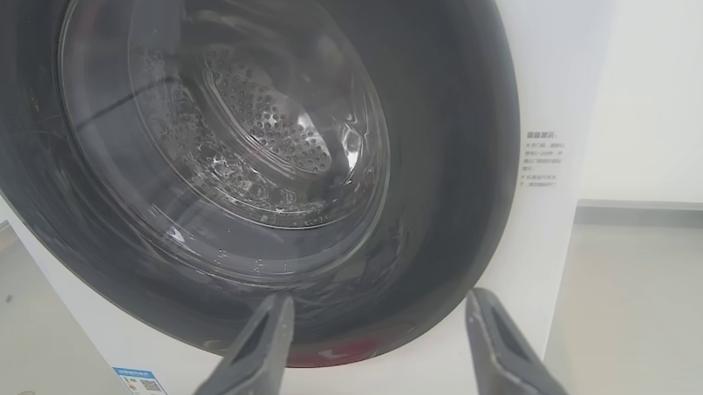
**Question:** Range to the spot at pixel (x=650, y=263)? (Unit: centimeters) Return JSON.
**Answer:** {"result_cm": 84.6}

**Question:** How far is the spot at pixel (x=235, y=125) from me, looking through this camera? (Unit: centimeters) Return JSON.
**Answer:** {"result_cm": 42.3}

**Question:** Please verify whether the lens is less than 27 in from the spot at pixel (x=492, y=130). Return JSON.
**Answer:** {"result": true}

